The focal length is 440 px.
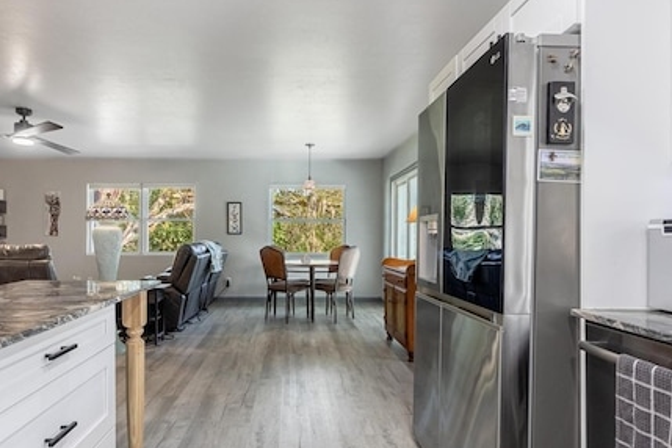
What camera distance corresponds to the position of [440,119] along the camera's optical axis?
212 centimetres

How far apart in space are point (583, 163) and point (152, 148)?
6246mm

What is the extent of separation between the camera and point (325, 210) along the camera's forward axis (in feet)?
25.7

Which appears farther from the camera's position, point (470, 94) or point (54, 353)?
point (470, 94)

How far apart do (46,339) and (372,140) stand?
18.0 feet

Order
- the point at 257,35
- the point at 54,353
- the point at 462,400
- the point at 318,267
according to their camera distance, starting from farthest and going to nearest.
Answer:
the point at 318,267, the point at 257,35, the point at 462,400, the point at 54,353

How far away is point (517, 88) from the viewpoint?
153 centimetres

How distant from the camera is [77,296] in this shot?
1.49m

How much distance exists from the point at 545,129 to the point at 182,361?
342 cm

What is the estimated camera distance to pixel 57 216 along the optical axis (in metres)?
7.44

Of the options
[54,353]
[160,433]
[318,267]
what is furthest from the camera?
[318,267]

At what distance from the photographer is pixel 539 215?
1526 mm

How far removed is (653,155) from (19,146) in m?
7.62

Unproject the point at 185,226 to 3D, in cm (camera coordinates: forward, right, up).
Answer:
(759, -269, -5)

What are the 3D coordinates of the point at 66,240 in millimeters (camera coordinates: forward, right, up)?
(7432, -4842, -294)

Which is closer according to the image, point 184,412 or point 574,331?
point 574,331

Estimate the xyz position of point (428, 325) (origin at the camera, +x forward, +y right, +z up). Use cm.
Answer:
(226, 45, -51)

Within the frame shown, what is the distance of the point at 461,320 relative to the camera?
1847 mm

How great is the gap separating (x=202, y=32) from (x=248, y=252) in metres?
5.17

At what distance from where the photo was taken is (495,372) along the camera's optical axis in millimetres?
1563

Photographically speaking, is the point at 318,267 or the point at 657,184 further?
the point at 318,267

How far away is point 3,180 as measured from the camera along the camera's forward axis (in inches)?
288

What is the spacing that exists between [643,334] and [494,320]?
425 mm
